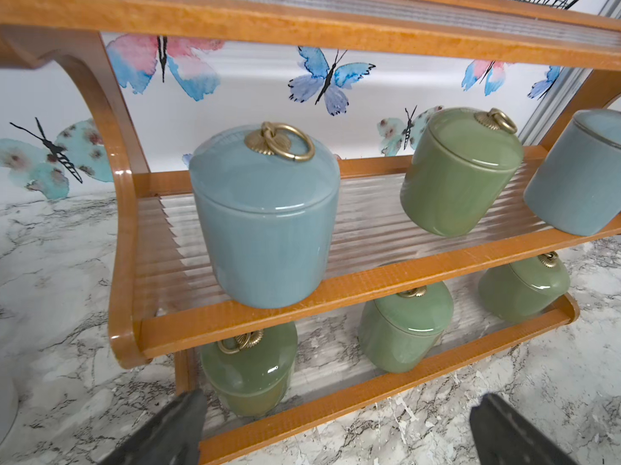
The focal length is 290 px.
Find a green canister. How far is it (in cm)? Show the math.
Pixel: (469, 154)
Opposite edges: (420, 141), (498, 194)
Size in the image = √((498 - 420)² + (194 - 141)²) = 94 px
Actual size ≈ 7.0 cm
Distance = focal length · actual size / size in the image = 290 · 7.0 / 94 = 21.6 cm
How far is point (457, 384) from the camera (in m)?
0.333
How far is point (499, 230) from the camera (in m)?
0.271
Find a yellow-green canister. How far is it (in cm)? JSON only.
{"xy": [520, 287], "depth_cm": 32.9}
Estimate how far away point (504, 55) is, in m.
0.148
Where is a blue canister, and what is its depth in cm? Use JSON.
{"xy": [266, 175], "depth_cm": 12.7}
